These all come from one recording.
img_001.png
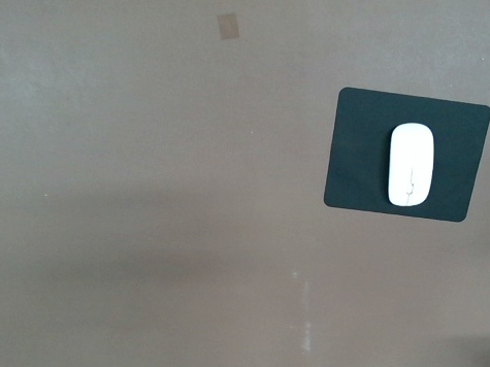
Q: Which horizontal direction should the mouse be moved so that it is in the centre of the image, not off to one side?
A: left
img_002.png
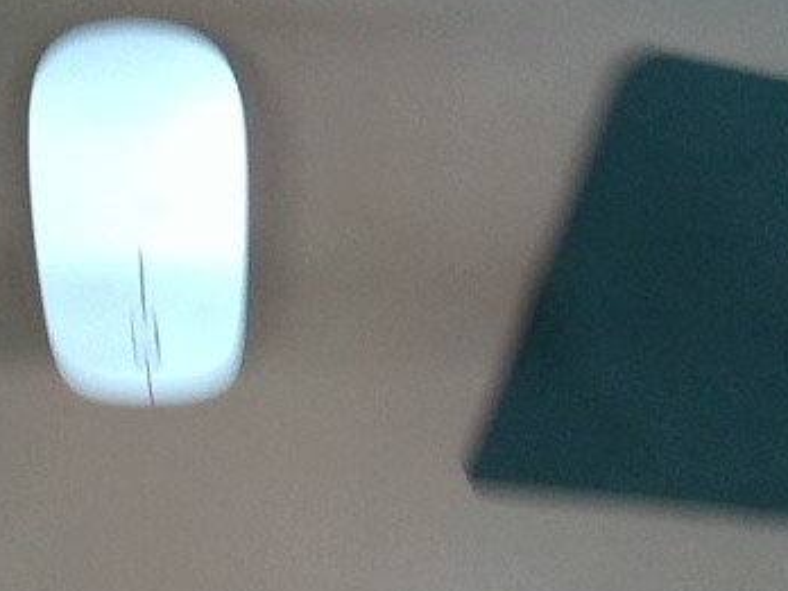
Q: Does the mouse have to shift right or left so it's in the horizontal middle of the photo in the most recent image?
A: right
